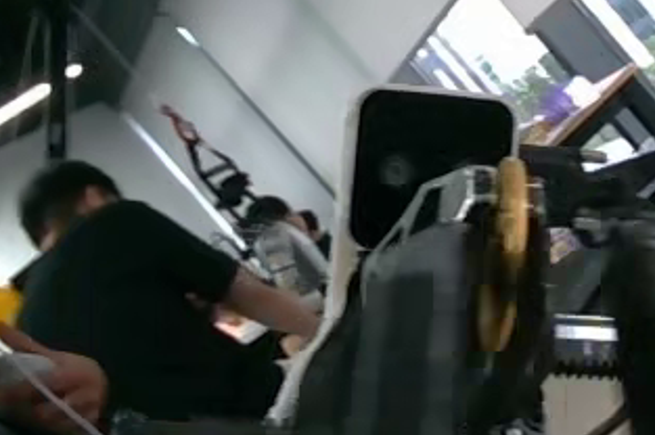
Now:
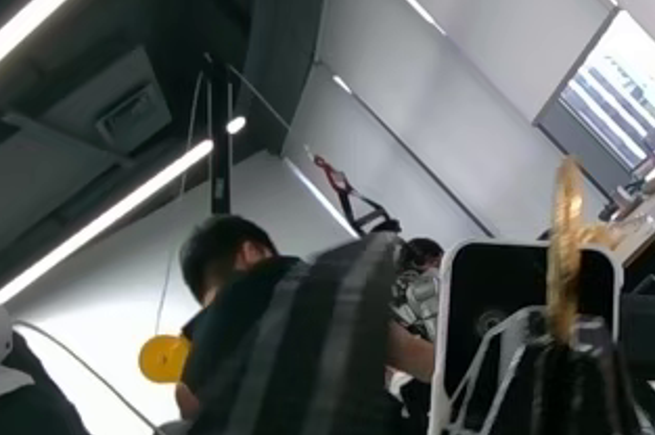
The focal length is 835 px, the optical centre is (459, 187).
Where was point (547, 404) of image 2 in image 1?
moved
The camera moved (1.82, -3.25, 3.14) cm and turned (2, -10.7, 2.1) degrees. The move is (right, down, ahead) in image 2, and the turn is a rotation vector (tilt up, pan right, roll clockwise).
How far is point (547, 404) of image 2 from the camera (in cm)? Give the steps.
In image 1: it moved, so can't triangulate
Depth ≈ 8.7 cm
